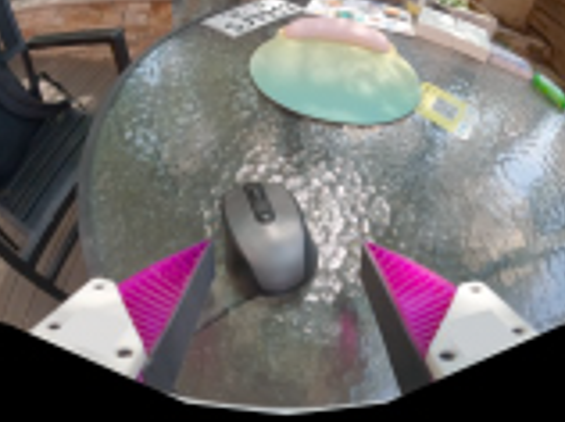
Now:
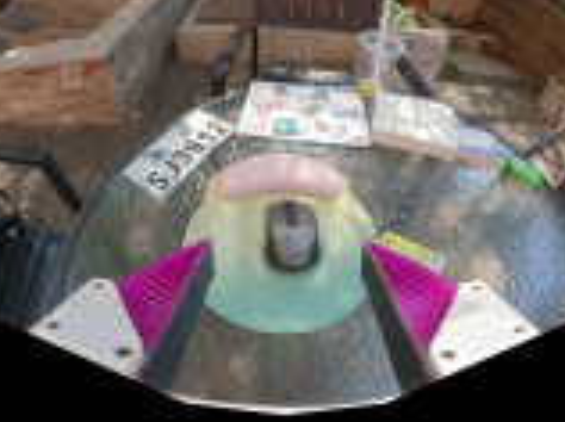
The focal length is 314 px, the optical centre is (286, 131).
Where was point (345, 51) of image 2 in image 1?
hidden
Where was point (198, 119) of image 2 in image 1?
[271, 1]
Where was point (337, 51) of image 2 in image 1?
hidden
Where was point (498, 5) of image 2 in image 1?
[548, 12]
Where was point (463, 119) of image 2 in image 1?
[496, 42]
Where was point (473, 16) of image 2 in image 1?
[524, 20]
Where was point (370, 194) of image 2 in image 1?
[413, 59]
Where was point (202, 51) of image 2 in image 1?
hidden
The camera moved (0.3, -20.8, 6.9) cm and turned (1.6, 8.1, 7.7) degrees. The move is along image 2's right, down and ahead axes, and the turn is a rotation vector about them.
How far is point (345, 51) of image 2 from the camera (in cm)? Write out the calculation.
Match in image 1: hidden, so can't triangulate
Depth ≈ 219.1 cm
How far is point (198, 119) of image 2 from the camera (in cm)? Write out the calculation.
Match in image 1: (271, 1)
Lens distortion: too large to triangulate
Depth ≈ 50.4 cm
